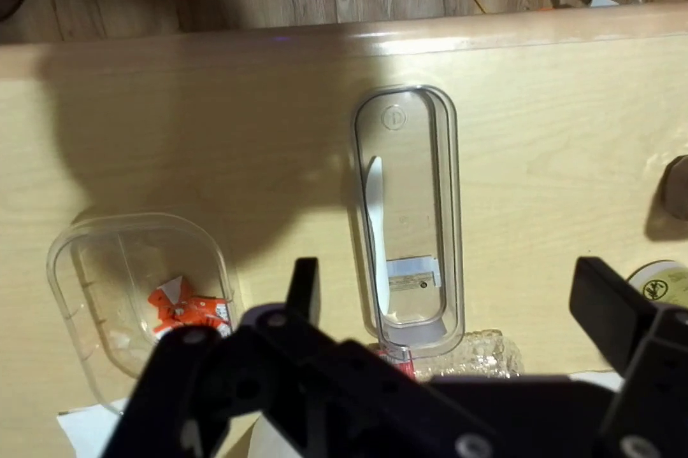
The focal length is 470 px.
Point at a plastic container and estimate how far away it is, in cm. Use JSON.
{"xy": [116, 255], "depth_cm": 43.2}
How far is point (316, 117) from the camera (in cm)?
39.7
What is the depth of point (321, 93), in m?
0.389
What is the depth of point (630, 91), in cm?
40.8
